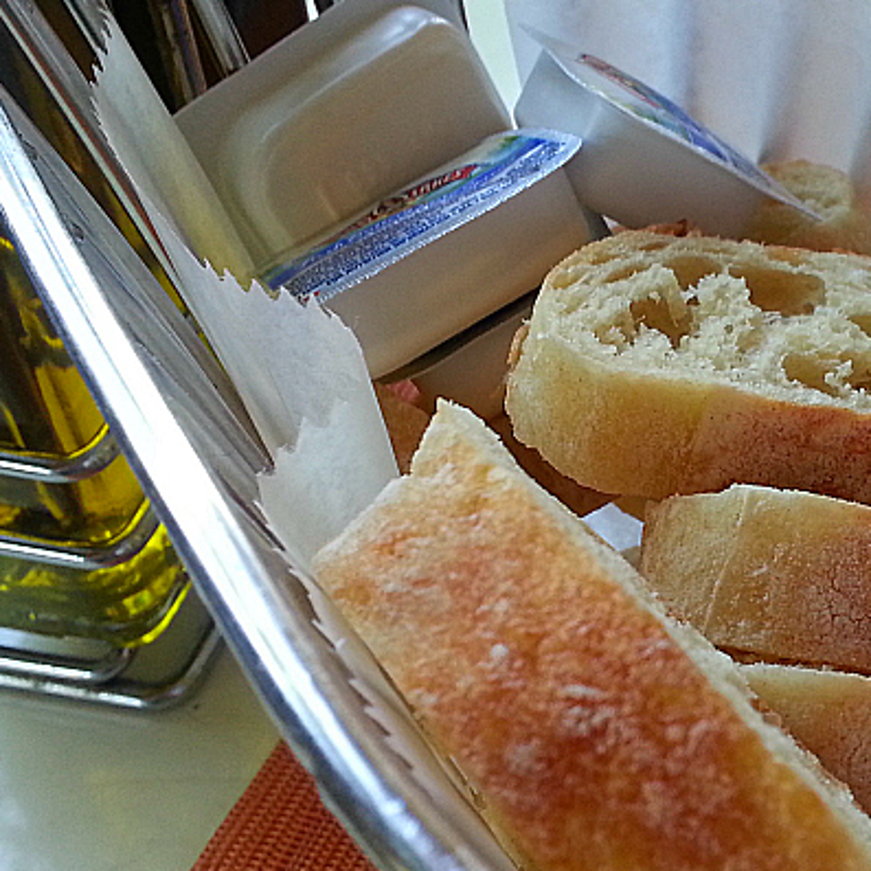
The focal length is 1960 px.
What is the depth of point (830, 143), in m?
0.359
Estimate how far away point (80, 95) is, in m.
0.273
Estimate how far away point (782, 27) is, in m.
0.348
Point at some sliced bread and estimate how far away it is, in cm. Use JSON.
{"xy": [670, 793], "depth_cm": 20.9}
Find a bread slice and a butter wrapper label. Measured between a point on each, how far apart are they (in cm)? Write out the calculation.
Bread slice: at (841, 391), depth ~ 29.5 cm
Butter wrapper label: at (426, 211), depth ~ 31.6 cm
Gap in the image plane ~ 7.2 cm
Depth gap = 31.6 - 29.5 = 2.1 cm
Total distance = sqrt(gap in the image plane**2 + depth gap**2) = sqrt(7.2**2 + 2.1**2) = 7.5 cm
